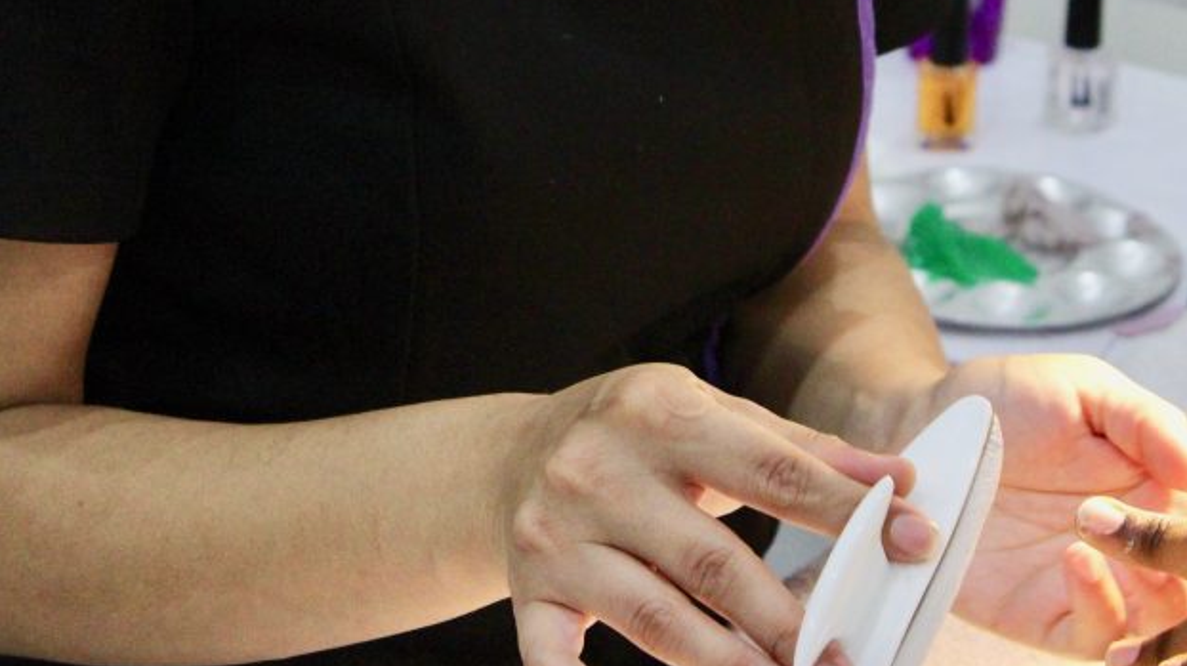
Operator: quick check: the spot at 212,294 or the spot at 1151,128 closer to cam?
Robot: spot at 212,294
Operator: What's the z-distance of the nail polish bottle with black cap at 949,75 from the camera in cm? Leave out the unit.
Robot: 140.6
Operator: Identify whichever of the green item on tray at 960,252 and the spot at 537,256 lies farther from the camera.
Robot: green item on tray at 960,252
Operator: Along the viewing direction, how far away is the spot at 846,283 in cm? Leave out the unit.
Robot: 102.4
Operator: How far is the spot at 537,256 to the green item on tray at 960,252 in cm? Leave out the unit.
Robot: 40.9
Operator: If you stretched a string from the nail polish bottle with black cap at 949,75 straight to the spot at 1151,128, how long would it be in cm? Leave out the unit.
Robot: 10.4
